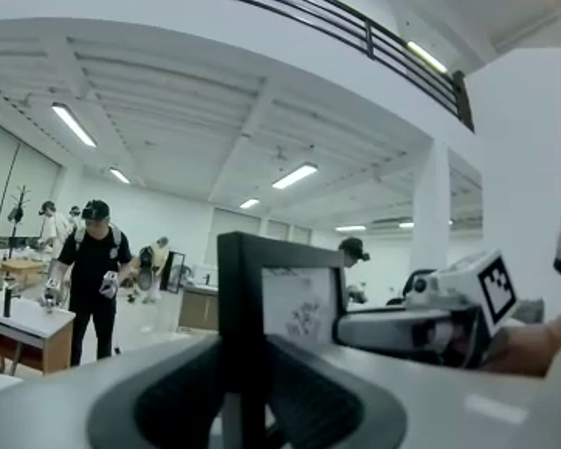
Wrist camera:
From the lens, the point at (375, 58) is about 6.6 ft away.
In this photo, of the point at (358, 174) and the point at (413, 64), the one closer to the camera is the point at (413, 64).
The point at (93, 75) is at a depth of 5.7 ft.
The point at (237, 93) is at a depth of 6.9 ft.
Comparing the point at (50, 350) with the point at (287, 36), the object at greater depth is the point at (287, 36).
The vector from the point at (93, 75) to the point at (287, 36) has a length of 6.8 ft.
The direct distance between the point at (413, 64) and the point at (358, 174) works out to 5.8 ft.
